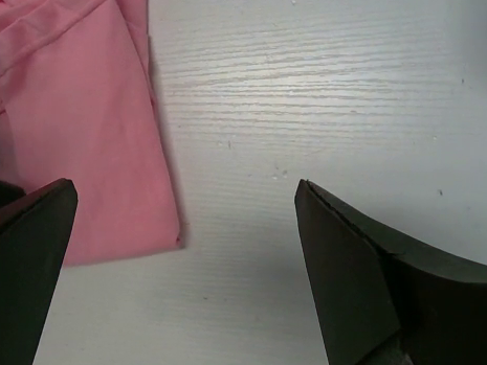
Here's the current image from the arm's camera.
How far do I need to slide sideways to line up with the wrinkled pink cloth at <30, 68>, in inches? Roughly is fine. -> Left: 5 in
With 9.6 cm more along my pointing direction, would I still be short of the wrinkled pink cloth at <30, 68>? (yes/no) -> Yes
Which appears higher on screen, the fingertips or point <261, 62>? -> Point <261, 62>
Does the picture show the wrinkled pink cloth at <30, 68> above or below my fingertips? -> Above
